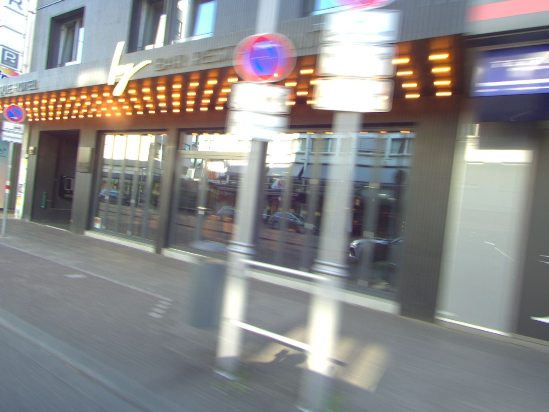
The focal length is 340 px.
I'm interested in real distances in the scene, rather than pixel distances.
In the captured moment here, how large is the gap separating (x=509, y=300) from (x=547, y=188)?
61.3 inches

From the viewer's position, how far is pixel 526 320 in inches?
186

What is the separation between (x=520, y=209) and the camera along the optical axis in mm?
4851

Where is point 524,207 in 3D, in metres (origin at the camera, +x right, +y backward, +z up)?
(3.43, -4.81, -0.03)

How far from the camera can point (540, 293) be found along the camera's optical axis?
4653 millimetres

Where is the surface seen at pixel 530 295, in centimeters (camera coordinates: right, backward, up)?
(347, -472, -118)

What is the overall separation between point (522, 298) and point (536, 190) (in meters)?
1.43

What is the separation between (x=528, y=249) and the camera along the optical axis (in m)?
4.75

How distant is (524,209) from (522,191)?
24 cm

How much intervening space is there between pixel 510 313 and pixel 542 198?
159 centimetres

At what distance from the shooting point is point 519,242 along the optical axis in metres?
4.81

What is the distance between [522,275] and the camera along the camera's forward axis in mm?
4788

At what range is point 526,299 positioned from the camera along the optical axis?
474 cm

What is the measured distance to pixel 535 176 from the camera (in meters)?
4.82

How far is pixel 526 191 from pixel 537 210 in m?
0.28

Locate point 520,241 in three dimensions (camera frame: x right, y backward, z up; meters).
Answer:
(3.39, -4.82, -0.48)

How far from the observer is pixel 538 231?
187 inches

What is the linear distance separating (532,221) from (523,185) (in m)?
0.49
